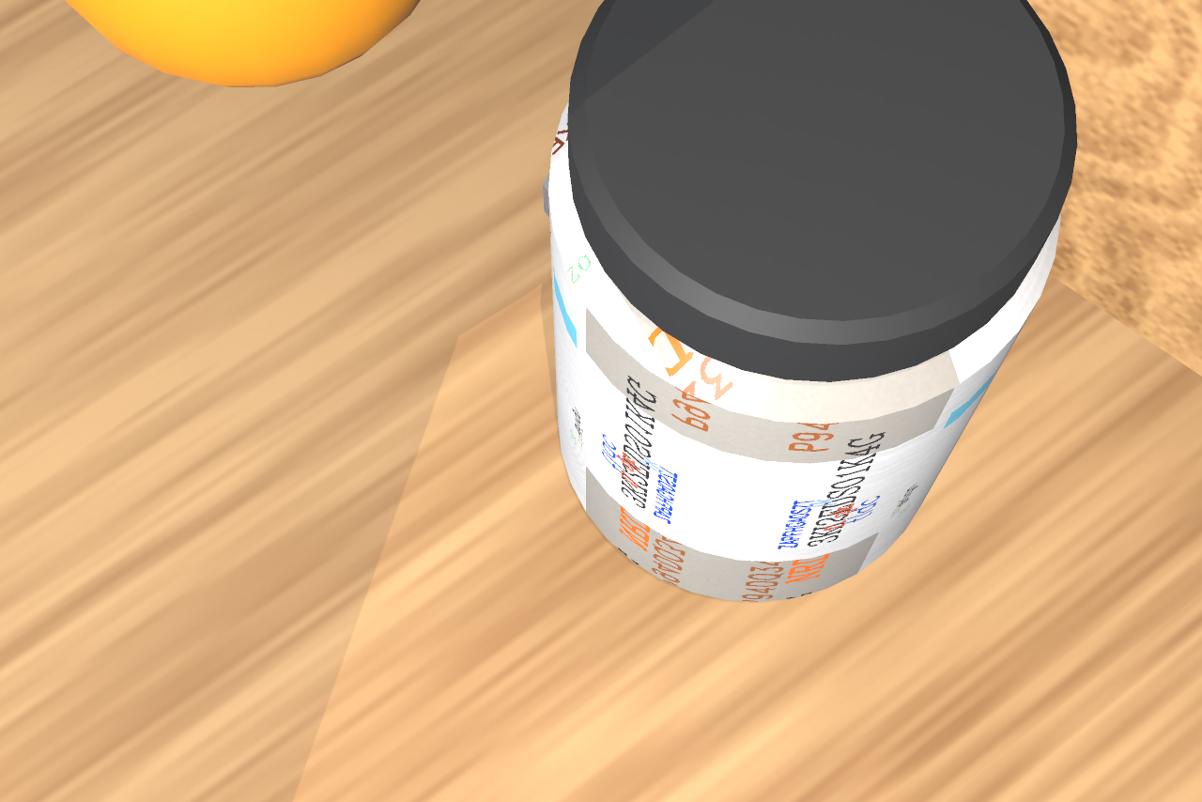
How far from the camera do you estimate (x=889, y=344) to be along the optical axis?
196 mm

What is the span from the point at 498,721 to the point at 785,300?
0.384ft

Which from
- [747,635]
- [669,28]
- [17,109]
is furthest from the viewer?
[17,109]

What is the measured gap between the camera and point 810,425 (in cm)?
21.1

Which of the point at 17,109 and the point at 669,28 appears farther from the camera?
the point at 17,109

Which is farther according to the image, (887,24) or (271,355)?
(271,355)

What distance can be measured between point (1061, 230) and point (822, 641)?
0.08 m

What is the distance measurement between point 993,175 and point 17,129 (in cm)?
20.0

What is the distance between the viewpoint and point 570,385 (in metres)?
0.25

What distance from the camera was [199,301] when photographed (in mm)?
313

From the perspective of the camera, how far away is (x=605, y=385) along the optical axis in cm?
23.1

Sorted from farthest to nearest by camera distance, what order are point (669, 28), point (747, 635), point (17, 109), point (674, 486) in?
point (17, 109), point (747, 635), point (674, 486), point (669, 28)

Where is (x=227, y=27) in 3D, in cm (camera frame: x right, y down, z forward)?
(-6.1, -6.1, 28.5)

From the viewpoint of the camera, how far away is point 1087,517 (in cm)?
29.9

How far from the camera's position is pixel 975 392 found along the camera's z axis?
22.5 centimetres

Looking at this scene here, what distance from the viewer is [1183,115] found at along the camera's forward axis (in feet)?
0.85

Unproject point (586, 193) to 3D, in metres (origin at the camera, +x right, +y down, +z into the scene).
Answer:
(-0.002, -0.024, 0.201)

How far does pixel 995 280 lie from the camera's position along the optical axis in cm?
19.7

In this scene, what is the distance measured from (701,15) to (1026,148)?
1.63 inches

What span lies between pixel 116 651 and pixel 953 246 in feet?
0.53

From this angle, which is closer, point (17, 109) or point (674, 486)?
point (674, 486)

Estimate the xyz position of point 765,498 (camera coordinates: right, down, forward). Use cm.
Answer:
(2.2, 1.3, 23.8)
